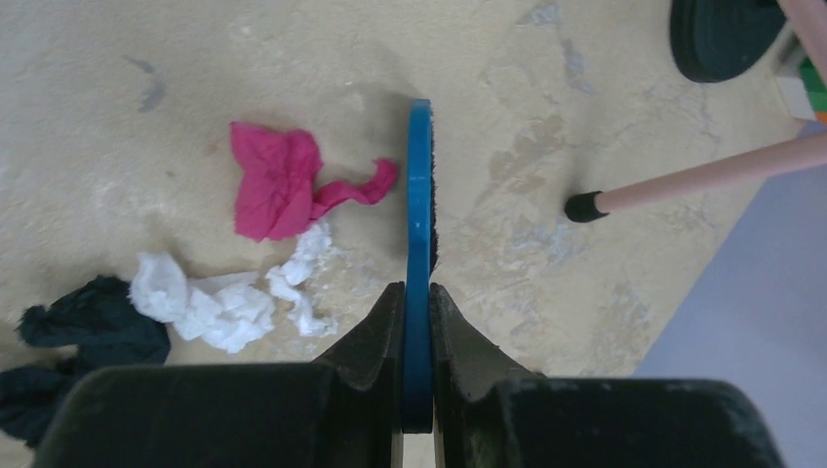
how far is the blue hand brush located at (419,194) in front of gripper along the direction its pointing 3.0 cm
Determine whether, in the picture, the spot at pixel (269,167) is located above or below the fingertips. Above
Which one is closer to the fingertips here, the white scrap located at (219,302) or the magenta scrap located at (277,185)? The magenta scrap
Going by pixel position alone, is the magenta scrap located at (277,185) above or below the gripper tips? Above
